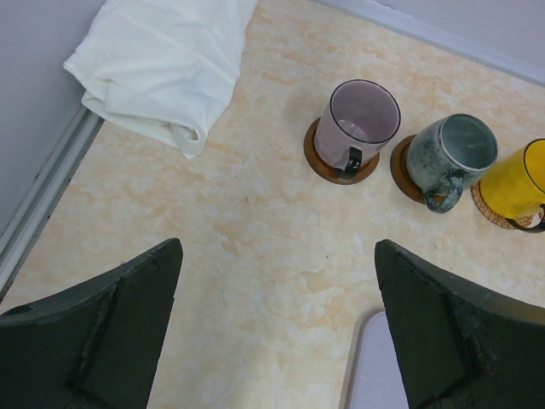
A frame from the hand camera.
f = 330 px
The lateral move that lines the hand up with the yellow cup at (x=513, y=185) is 30.3 cm to the right.
The mauve cup at (x=360, y=119) is positioned to the gripper's right.
Compared with the fingertips, the brown coaster at (x=317, y=164) sits off to the side by 5.1 cm to the right.
The remaining forward travel before the fingers are even with the brown coaster at (x=317, y=164) is 25.3 cm.
Along the camera's viewing axis, the mauve cup at (x=360, y=119) is 45.9 cm out.
Projected onto the approach axis, the distance from the fingertips to the yellow cup at (x=513, y=185) comes to 21.5 cm.
